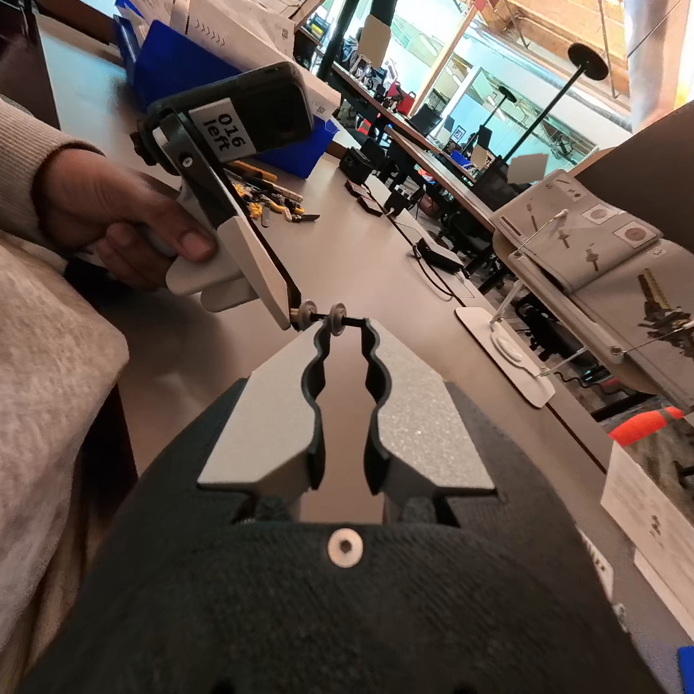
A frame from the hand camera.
How much distance separates the camera from the black axle @ 352,320 in centimetres? Reply in plain English. -> The black axle @ 352,320 appears at a camera distance of 15.2cm.
Estimate the camera's range to the point at 270,406. In centimetres, please. Reply in plain English. -> In this image, the depth of the point at 270,406 is roughly 8.3cm.
Tell me if the point at 683,89 is nearer to the camera than 680cm. Answer yes or no. -> yes
